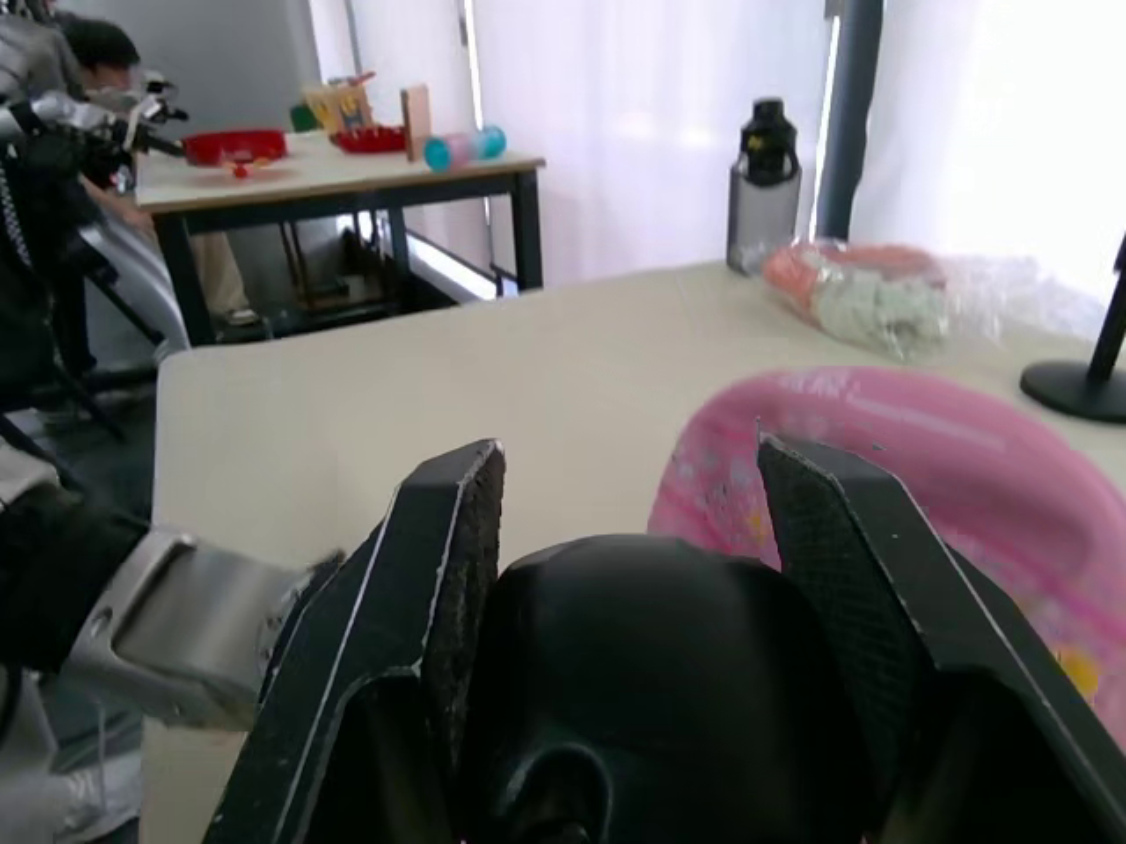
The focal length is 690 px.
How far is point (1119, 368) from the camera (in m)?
0.579
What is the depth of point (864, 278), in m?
0.683
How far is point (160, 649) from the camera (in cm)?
24.7
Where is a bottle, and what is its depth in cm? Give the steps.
Pixel: (764, 171)
Endpoints: (759, 263), (771, 98)
Size in pixels = sqrt((771 - 759)**2 + (263 - 98)**2) = 165 px
True size ~ 20.0 cm
Depth = focal length * true size / size in pixels = 690 * 20.0 / 165 = 83.6 cm
